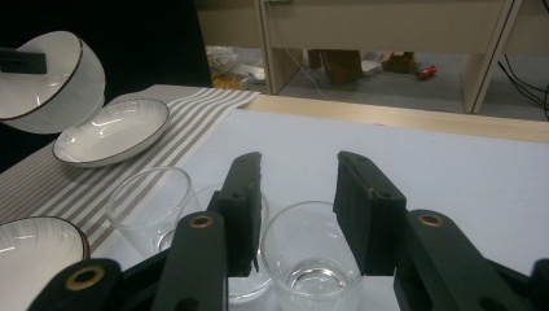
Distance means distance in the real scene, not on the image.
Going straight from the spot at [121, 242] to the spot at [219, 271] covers 12.4 inches.
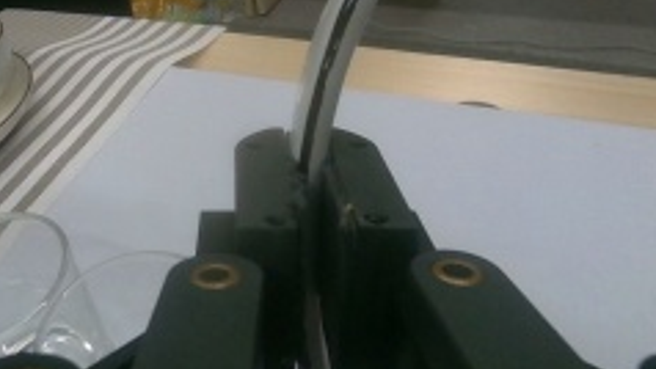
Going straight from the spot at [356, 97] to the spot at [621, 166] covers 6.9 inches.
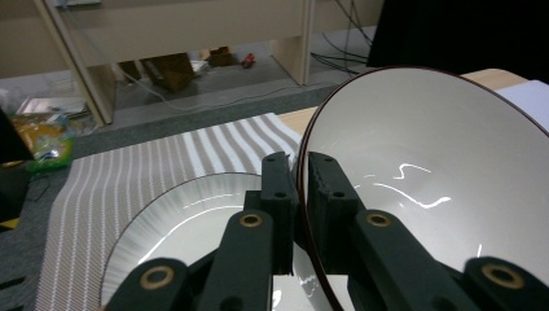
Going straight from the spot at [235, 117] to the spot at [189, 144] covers 46.9 inches.
